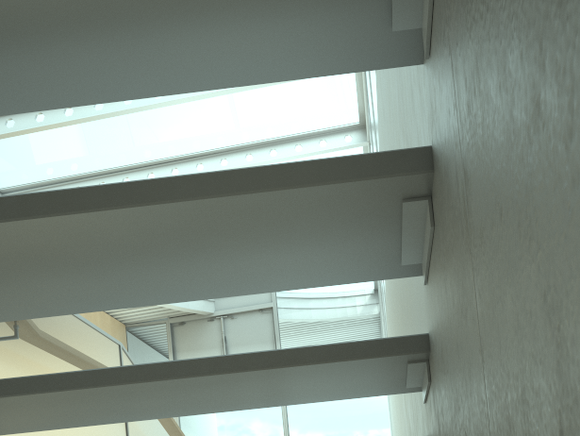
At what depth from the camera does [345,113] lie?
1006 centimetres

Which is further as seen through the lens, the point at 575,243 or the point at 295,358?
the point at 295,358

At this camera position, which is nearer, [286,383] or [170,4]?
[170,4]

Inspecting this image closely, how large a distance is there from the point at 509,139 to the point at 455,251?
42 centimetres

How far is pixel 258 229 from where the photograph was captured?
1389mm

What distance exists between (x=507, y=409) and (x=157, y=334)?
14.9m

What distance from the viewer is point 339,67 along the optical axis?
1282mm

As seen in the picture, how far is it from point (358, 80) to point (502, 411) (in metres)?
8.85

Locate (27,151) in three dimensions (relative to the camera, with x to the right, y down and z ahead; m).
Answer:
(-2.86, -0.64, 9.82)

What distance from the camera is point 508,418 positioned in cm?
66

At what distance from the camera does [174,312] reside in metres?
15.0

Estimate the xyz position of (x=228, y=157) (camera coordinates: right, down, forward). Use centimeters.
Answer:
(-72, -66, 1046)

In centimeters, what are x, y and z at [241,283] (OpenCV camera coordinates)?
(-10, 12, 164)

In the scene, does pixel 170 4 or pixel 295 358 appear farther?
pixel 295 358

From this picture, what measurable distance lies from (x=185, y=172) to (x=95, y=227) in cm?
919

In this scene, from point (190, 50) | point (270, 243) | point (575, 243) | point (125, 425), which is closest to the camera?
point (575, 243)

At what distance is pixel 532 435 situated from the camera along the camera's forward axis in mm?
552

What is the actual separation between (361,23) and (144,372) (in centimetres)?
84

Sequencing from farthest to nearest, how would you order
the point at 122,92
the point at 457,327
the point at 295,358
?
the point at 295,358 → the point at 122,92 → the point at 457,327

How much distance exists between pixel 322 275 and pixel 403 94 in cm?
47

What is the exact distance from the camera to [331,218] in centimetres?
137

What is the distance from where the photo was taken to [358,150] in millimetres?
10990

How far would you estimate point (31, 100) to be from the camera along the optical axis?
4.30 feet
